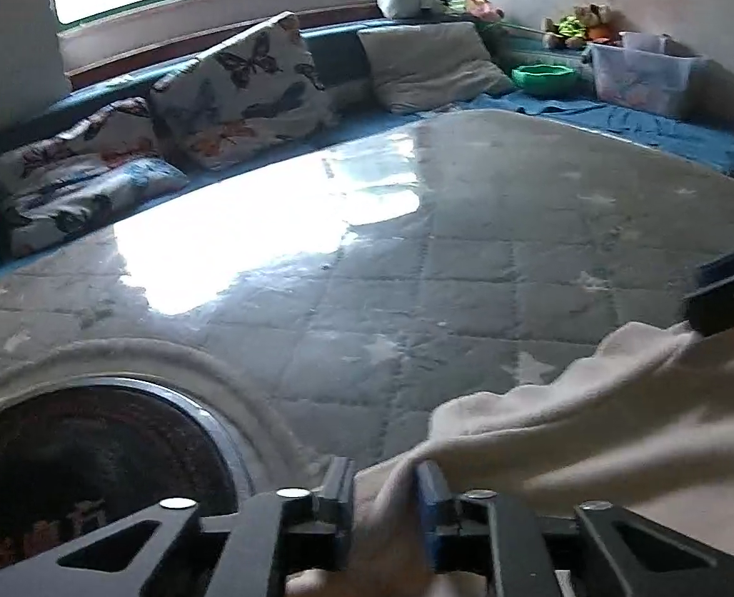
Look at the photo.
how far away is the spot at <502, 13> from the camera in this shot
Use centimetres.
237.4 centimetres or so.
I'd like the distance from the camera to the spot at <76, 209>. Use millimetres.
It's 1379 millimetres away.
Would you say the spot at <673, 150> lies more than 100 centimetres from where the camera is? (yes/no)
Yes.
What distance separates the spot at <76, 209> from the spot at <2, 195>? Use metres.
Looks like 0.356 metres.
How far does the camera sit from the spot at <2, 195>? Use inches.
About 55.9 inches.
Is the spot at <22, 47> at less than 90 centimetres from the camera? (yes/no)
No.
